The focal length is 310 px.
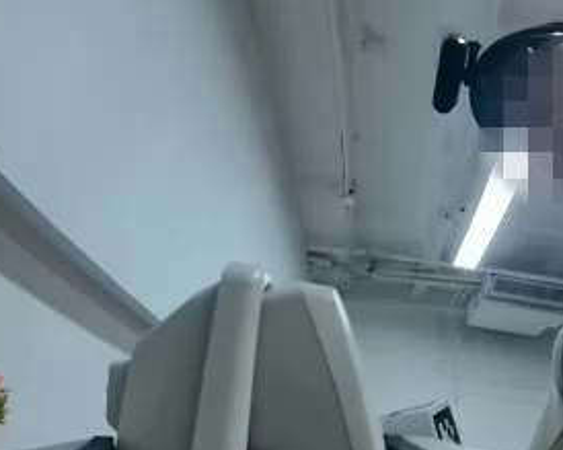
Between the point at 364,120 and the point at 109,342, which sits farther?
the point at 364,120

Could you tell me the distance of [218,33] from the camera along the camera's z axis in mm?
1437

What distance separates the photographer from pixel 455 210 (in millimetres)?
2469

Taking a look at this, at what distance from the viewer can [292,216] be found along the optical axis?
2.66 meters

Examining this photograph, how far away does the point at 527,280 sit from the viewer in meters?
2.53

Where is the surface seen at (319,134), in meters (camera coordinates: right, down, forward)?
(0.271, -0.650, 2.241)

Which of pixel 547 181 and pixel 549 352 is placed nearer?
pixel 547 181

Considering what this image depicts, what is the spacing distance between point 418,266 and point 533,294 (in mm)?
1189

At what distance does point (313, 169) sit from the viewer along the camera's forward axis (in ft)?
8.07

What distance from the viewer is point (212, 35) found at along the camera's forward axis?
1392 millimetres

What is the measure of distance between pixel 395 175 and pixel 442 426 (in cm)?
239.6

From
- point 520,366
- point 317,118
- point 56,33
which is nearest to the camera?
point 56,33

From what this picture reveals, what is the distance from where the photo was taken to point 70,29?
705 mm

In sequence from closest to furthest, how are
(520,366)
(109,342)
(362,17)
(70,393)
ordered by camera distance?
(70,393), (109,342), (362,17), (520,366)

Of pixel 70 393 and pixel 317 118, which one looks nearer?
pixel 70 393

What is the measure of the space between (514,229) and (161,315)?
9.298 ft

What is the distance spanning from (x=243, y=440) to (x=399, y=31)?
220.9 centimetres

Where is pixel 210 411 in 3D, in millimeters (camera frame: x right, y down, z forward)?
(-21, 54, 77)

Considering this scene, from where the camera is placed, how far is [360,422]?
75 millimetres

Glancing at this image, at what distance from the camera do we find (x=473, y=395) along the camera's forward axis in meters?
2.54

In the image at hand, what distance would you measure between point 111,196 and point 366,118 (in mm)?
1833

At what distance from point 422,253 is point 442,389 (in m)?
1.39

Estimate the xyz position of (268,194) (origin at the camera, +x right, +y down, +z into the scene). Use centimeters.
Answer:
(-8.8, -20.9, 210.3)
